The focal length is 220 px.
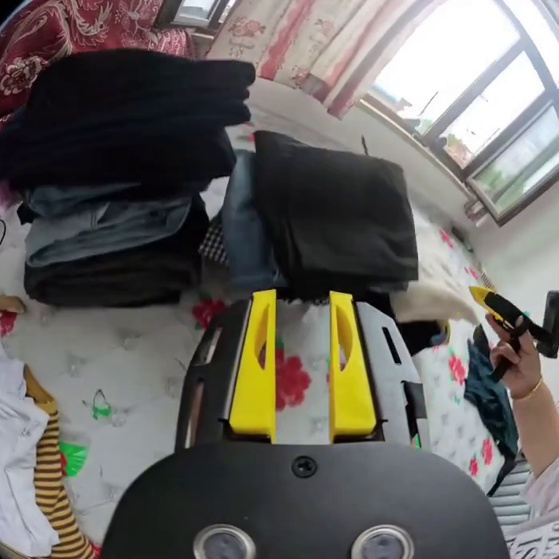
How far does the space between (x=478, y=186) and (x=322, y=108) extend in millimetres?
1632

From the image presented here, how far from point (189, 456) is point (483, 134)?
2.615 m

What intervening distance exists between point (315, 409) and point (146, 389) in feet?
1.111

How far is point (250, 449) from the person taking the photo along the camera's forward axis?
0.157 ft

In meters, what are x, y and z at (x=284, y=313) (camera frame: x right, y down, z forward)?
(0.012, 0.081, 0.534)

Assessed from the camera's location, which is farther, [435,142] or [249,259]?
[435,142]

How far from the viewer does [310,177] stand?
0.360 metres

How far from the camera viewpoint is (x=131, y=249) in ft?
1.143

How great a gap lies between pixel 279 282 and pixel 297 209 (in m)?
0.121

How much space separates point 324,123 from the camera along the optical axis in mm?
1163

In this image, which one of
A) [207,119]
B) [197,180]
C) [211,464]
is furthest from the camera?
[197,180]

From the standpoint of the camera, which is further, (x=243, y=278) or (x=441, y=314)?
(x=441, y=314)

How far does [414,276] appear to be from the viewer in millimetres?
399

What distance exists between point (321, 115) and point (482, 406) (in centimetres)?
175.5

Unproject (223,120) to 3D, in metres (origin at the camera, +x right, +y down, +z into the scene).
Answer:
(-0.079, -0.207, 0.250)

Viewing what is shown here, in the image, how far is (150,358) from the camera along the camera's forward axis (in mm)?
364

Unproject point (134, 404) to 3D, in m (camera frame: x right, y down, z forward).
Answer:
(-0.258, 0.207, 0.308)

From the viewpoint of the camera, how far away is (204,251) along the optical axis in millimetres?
412

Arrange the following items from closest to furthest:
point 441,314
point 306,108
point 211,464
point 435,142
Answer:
1. point 211,464
2. point 441,314
3. point 306,108
4. point 435,142

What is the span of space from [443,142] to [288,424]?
229.2 centimetres

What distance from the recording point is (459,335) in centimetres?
83.1

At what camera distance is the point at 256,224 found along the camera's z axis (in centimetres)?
32.9

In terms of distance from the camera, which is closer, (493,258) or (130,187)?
(130,187)
